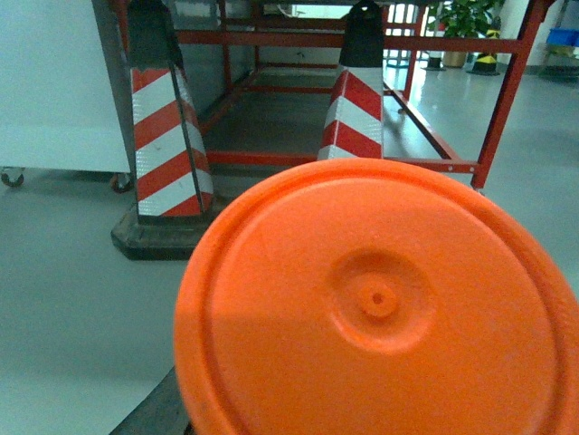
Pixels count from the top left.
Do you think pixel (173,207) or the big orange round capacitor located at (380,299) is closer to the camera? big orange round capacitor located at (380,299)
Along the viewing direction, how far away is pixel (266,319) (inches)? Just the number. 3.2
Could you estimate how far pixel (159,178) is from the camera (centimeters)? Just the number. 101.6
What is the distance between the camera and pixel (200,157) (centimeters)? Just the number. 106.9
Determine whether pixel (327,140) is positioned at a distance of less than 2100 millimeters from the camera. Yes
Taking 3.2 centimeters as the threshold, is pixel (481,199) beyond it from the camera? Yes
